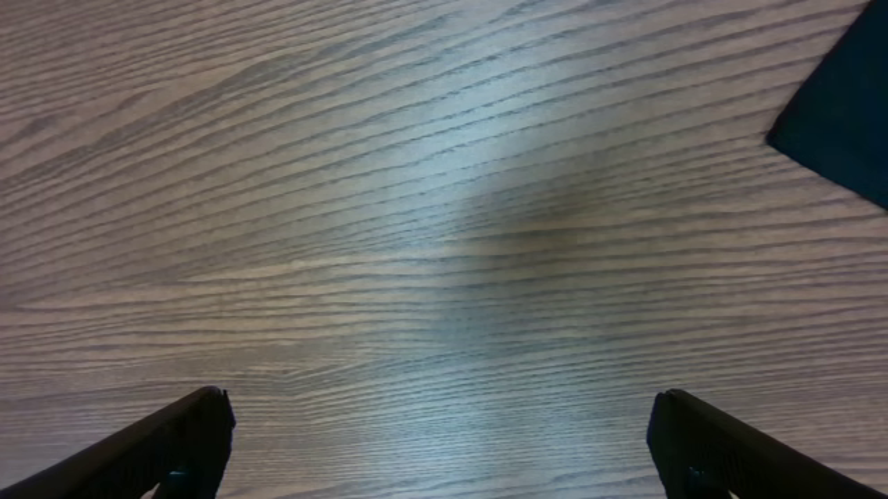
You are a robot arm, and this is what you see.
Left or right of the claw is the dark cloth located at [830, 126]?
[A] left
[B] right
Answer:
[B]
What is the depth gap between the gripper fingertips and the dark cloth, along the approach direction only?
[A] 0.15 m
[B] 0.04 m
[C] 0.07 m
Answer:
[A]
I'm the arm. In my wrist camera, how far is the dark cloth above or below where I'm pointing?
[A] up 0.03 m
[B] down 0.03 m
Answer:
[A]
